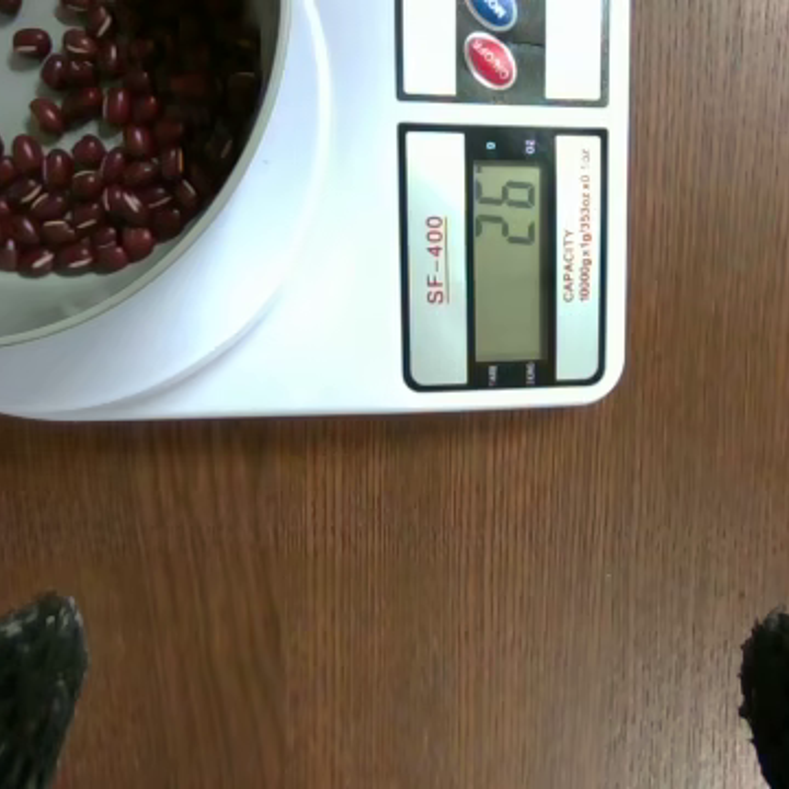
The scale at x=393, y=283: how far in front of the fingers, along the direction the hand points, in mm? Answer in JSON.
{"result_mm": 108}
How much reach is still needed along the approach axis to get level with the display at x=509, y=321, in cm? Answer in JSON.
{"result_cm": 11.0}
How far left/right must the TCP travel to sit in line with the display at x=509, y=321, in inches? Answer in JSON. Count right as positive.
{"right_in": 0.9}
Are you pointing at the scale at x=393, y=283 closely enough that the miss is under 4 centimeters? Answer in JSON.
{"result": true}
